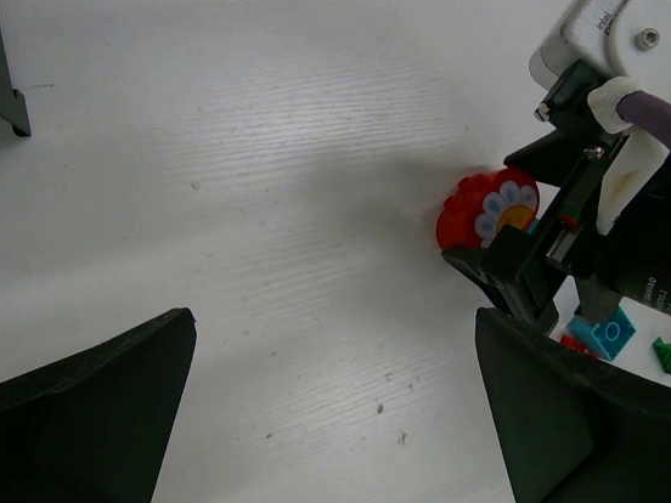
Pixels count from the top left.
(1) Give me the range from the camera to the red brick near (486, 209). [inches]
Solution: It's roughly 10.9 in from the lens.
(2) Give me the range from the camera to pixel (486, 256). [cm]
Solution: About 18.2 cm from the camera.
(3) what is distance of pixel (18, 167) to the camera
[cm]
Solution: I'd estimate 23.1 cm.
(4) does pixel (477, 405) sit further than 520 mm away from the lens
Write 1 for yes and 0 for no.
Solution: 0
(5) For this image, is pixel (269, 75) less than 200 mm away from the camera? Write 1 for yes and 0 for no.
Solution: 0
